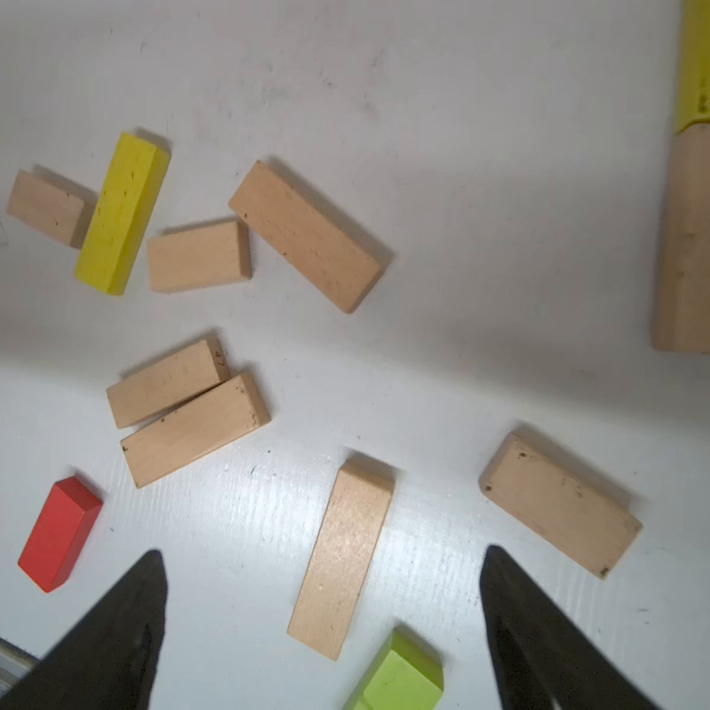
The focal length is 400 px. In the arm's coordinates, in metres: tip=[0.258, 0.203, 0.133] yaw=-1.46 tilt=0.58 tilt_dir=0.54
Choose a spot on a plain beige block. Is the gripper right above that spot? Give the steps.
Plain beige block: pixel (357, 504)
Spot straight below the gripper: (372, 463)
Error right in the picture ~ -0.006 m
Error up in the picture ~ -0.017 m
Picture right, in the arm's axes = (cos(yaw), sin(yaw)) = (cos(-1.46), sin(-1.46)) = (0.111, -0.994)
Picture up, in the arm's axes = (-sin(yaw), cos(yaw)) = (0.994, 0.111)
Move = error right * picture right + error up * picture up = -0.006 * (0.111, -0.994) + (-0.017) * (0.994, 0.111) = (-0.018, 0.004) m
Target = tip + move = (0.258, 0.203) + (-0.018, 0.004) = (0.240, 0.207) m
Distance to move = sqrt((-0.018)**2 + 0.004**2) = 0.018 m
Lined up (within 0.02 m)? 0.018 < 0.02, so yes
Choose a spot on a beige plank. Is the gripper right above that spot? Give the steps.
Beige plank: pixel (325, 255)
Spot straight below the gripper: (372, 463)
Error right in the picture ~ -0.023 m
Error up in the picture ~ 0.103 m
Picture right, in the arm's axes = (cos(yaw), sin(yaw)) = (cos(-1.46), sin(-1.46)) = (0.111, -0.994)
Picture up, in the arm's axes = (-sin(yaw), cos(yaw)) = (0.994, 0.111)
Move = error right * picture right + error up * picture up = -0.023 * (0.111, -0.994) + 0.103 * (0.994, 0.111) = (0.100, 0.034) m
Target = tip + move = (0.258, 0.203) + (0.100, 0.034) = (0.358, 0.237) m
Distance to move = sqrt(0.100**2 + 0.034**2) = 0.106 m
Lined up (within 0.02 m)? 0.106 >= 0.02, so no
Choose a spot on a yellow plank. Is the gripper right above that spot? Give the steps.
Yellow plank: pixel (140, 161)
Spot straight below the gripper: (372, 463)
Error right in the picture ~ -0.138 m
Error up in the picture ~ 0.164 m
Picture right, in the arm's axes = (cos(yaw), sin(yaw)) = (cos(-1.46), sin(-1.46)) = (0.111, -0.994)
Picture up, in the arm's axes = (-sin(yaw), cos(yaw)) = (0.994, 0.111)
Move = error right * picture right + error up * picture up = -0.138 * (0.111, -0.994) + 0.164 * (0.994, 0.111) = (0.148, 0.155) m
Target = tip + move = (0.258, 0.203) + (0.148, 0.155) = (0.406, 0.358) m
Distance to move = sqrt(0.148**2 + 0.155**2) = 0.214 m
Lined up (within 0.02 m)? 0.214 >= 0.02, so no
